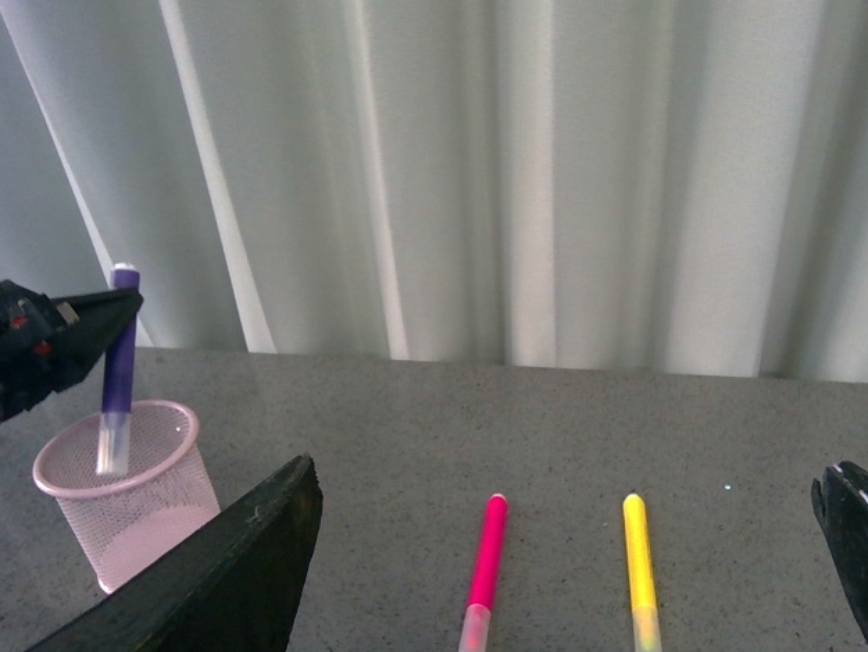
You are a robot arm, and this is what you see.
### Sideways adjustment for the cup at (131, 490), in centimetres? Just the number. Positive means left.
20.3

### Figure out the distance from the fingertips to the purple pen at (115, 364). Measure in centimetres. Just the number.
35.4

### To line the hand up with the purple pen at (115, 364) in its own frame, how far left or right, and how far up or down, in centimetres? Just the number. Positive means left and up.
(23.4, -12.9)

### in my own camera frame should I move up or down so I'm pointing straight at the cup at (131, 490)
down

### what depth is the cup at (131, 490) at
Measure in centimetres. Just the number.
33.0

